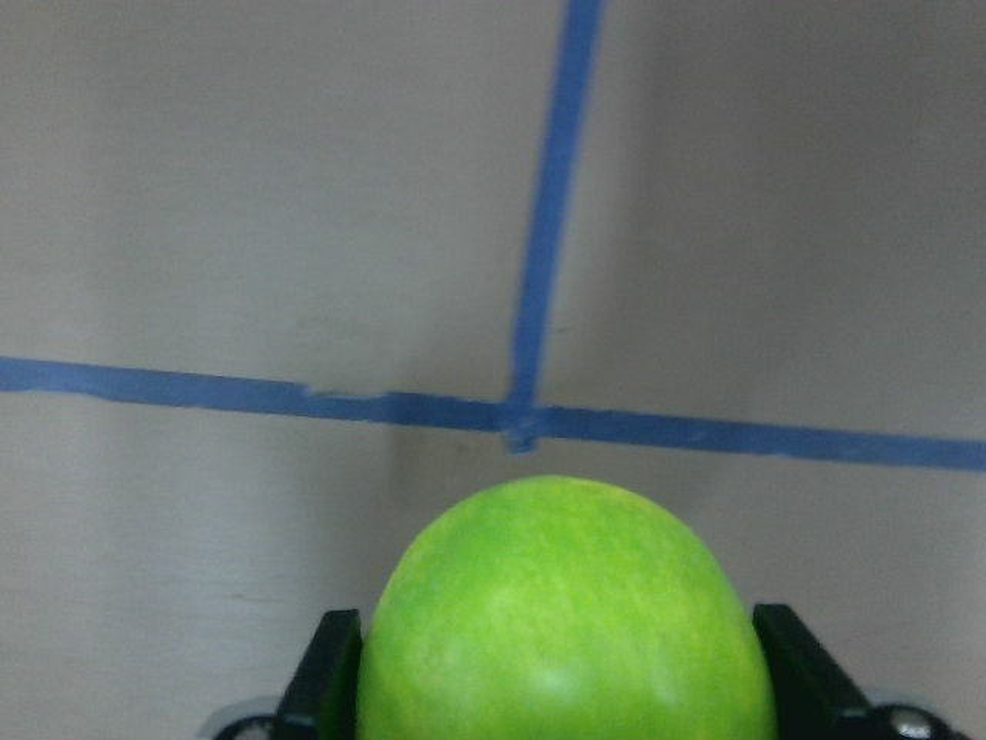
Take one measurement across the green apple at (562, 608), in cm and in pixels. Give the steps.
True span ≈ 7.5 cm
Endpoints: (378, 608), (743, 608)
Span in the image = 743 − 378 = 365 px
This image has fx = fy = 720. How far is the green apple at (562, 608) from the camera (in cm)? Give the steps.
Depth = focal length × true span ÷ span in the image = 720 × 7.5 ÷ 365 = 14.8 cm
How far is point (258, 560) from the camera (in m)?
0.230
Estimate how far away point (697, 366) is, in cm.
22.2
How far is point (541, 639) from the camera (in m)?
0.132
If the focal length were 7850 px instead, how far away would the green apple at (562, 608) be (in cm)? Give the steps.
Depth = focal length × true span ÷ span in the image = 7850 × 7.5 ÷ 365 = 161.3 cm
